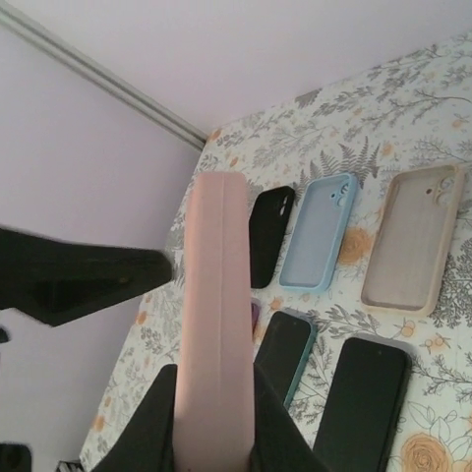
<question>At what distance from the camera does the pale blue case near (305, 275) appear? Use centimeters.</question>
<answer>Its depth is about 50.8 cm.</answer>
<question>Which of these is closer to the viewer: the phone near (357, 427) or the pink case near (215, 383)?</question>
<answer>Should be the pink case.</answer>
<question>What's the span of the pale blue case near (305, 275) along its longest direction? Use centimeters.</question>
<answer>15.3 cm.</answer>
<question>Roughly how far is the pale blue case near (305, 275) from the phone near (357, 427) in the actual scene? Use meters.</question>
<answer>That's roughly 0.186 m.</answer>
